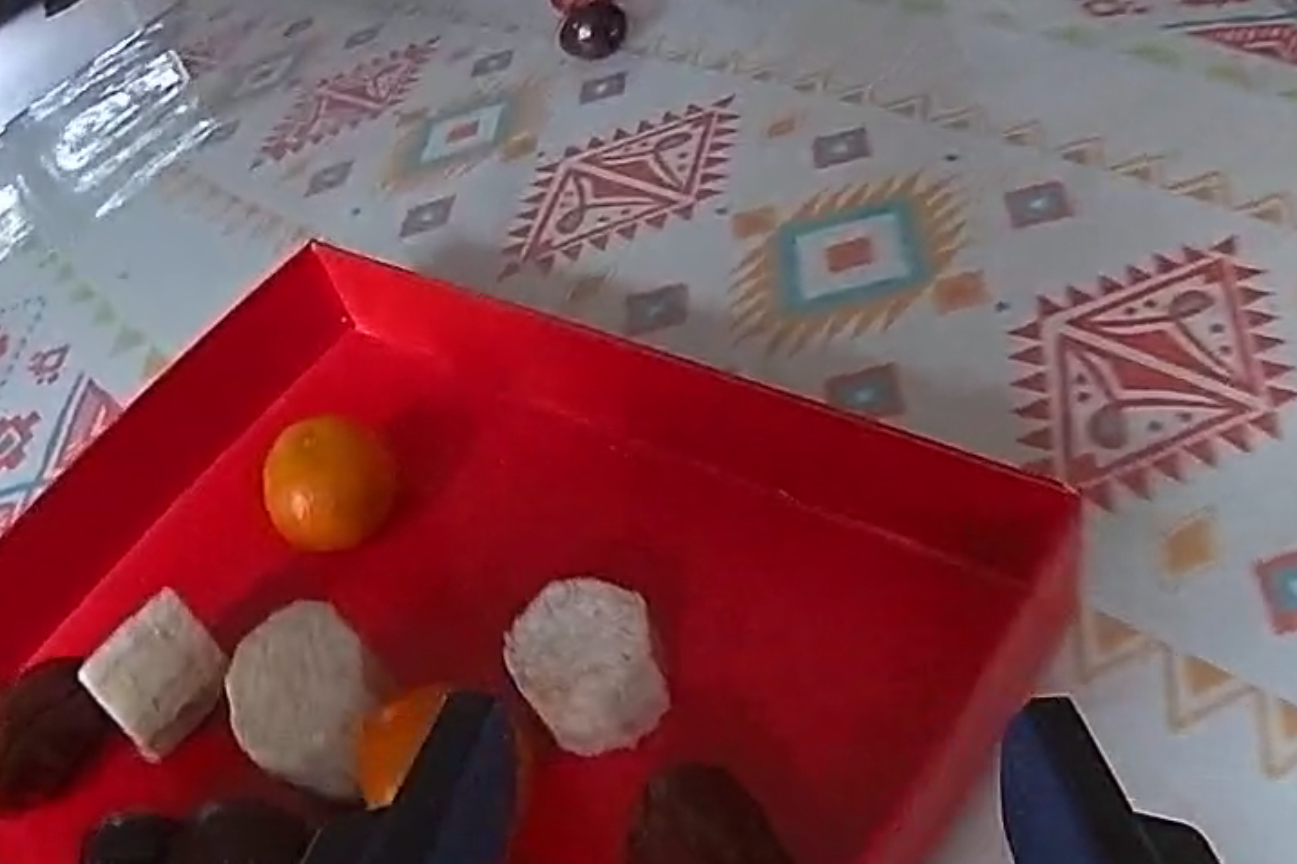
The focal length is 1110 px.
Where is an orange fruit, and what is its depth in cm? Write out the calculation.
Pixel: (332, 480)
Opposite edges: (328, 415), (328, 549)
Size in the image = 549 - 415 = 134 px
Actual size ≈ 3.2 cm
Depth = focal length · actual size / size in the image = 1110 · 3.2 / 134 = 26.5 cm
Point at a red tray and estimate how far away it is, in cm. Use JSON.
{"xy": [855, 587], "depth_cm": 22.7}
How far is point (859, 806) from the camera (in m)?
0.19
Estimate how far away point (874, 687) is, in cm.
21.0
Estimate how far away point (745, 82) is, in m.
0.39
